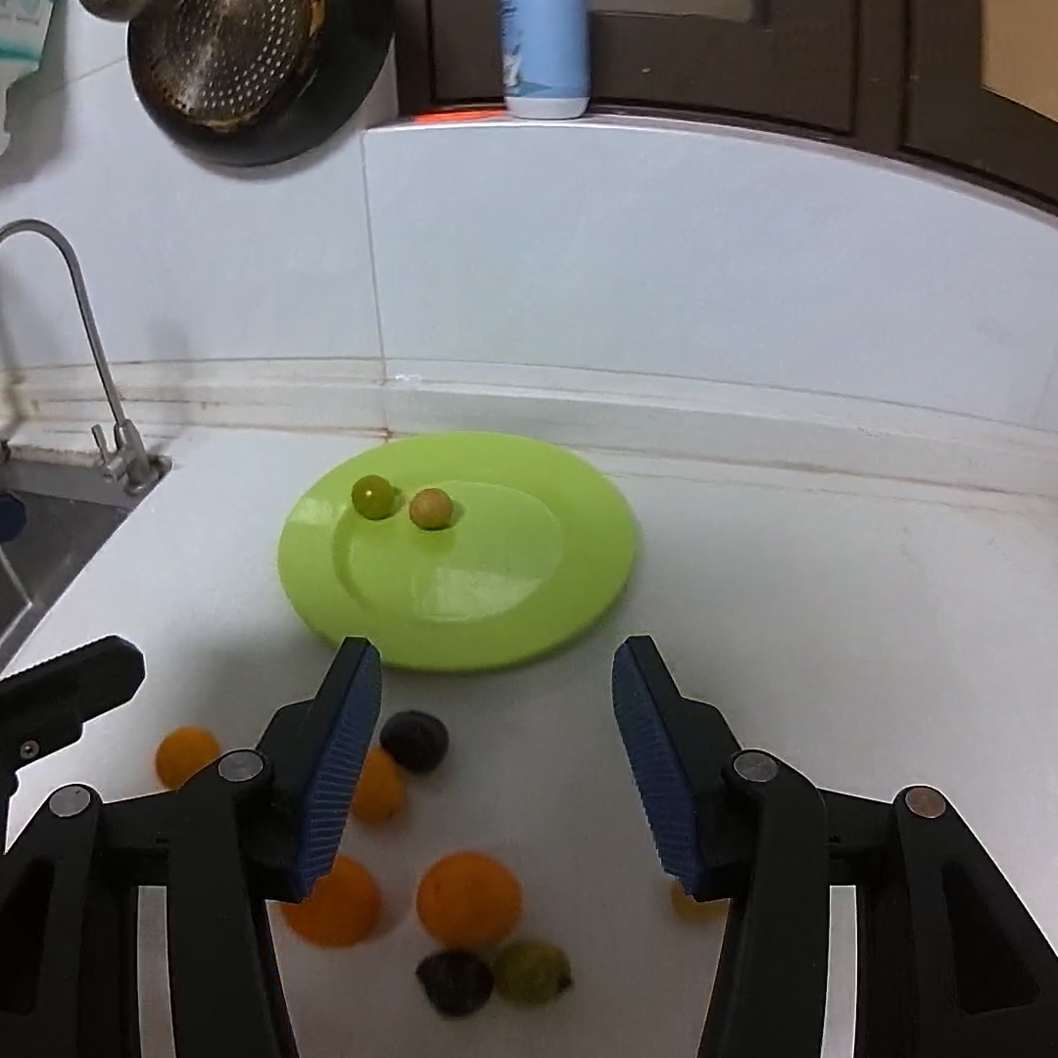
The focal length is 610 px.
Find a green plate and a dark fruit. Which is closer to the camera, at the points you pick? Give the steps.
Green plate: pixel (567, 600), depth ≈ 32.6 cm
Dark fruit: pixel (412, 739), depth ≈ 24.7 cm
Comparison: 24.7 < 32.6
Closer: dark fruit
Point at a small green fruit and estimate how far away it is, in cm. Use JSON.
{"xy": [373, 497], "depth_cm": 39.2}
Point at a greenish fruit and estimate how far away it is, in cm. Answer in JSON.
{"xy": [533, 972], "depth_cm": 16.2}
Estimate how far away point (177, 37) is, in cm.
29.4
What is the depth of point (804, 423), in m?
0.42
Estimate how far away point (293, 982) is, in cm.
17.0
